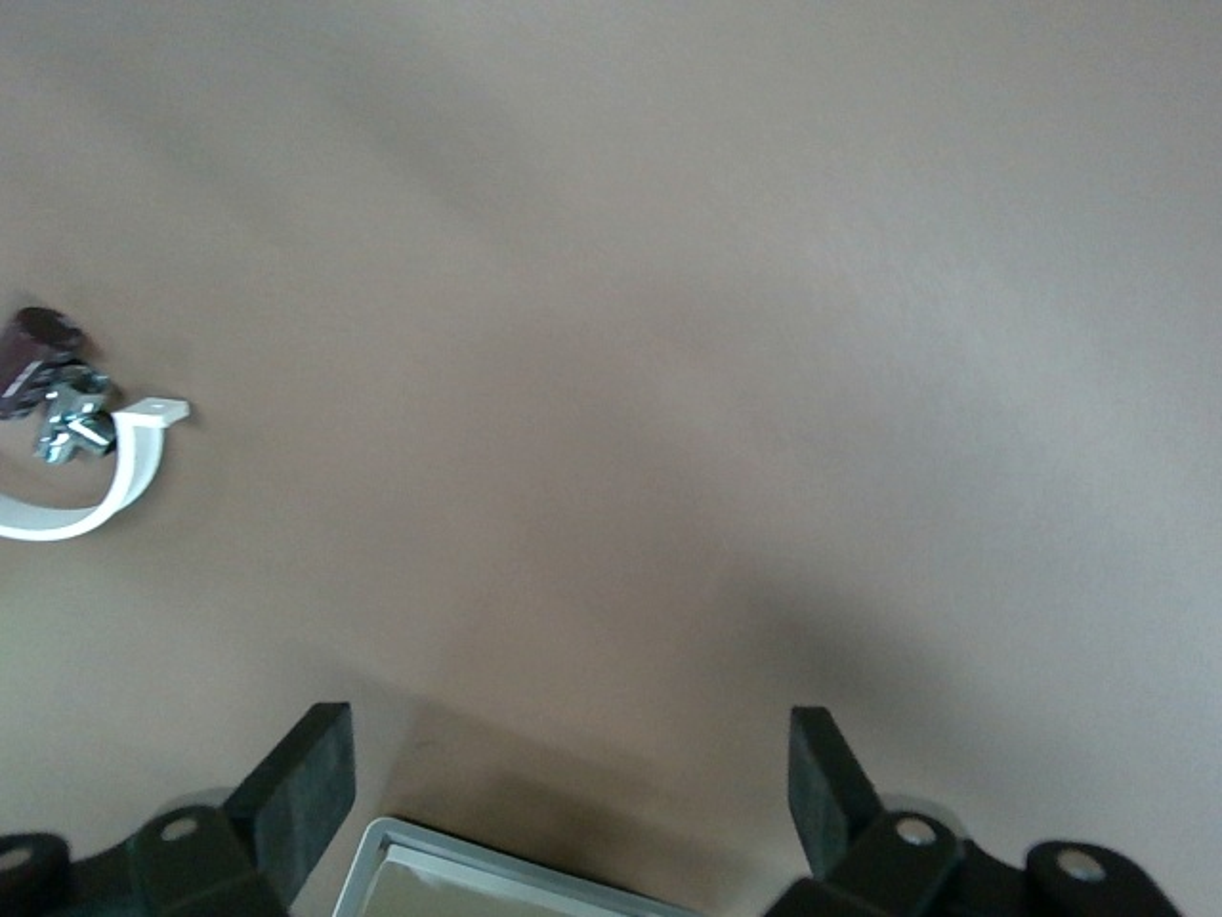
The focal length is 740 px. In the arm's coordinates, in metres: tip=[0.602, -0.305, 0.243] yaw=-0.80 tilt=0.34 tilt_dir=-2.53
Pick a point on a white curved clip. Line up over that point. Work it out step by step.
White curved clip: at (134, 461)
Going straight down, the gripper lands at: (620, 393)
Gap right in the image ≈ -0.265 m
Gap up in the image ≈ -0.030 m
Image right, in the arm's axes = (cos(yaw), sin(yaw)) = (cos(-0.80), sin(-0.80)) = (0.697, -0.717)
Image up, in the arm's axes = (-sin(yaw), cos(yaw)) = (0.717, 0.697)
Move = gap right × image right + gap up × image up = -0.265 × (0.697, -0.717) + (-0.030) × (0.717, 0.697) = (-0.206, 0.169) m
Goal = tip + move = (0.602, -0.305) + (-0.206, 0.169) = (0.396, -0.136) m
Length of the move = √((-0.206)² + 0.169²) = 0.266 m
Lined up already (within 0.02 m)? 0.266 ≥ 0.02, so no
